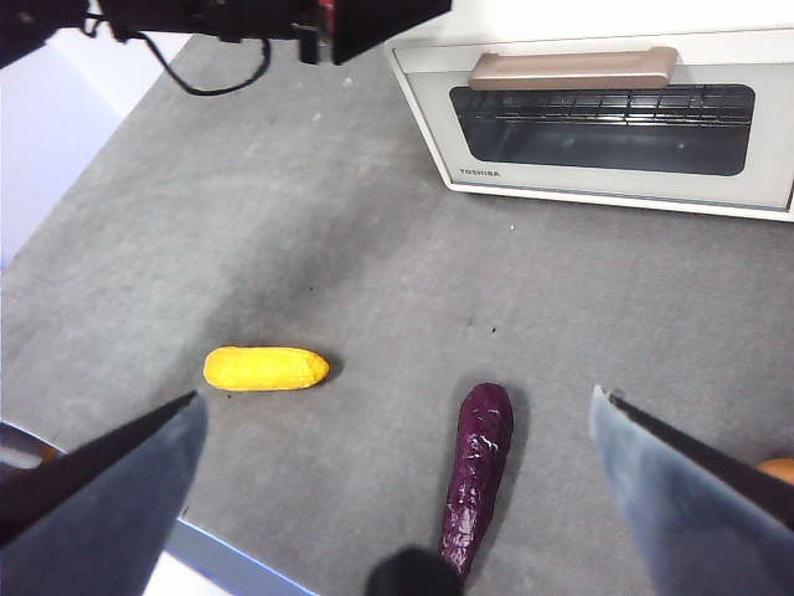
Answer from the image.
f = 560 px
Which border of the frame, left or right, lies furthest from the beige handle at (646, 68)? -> Left.
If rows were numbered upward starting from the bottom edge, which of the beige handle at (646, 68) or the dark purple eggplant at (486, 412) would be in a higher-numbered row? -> The beige handle.
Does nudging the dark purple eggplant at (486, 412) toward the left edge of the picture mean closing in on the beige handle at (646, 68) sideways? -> No.
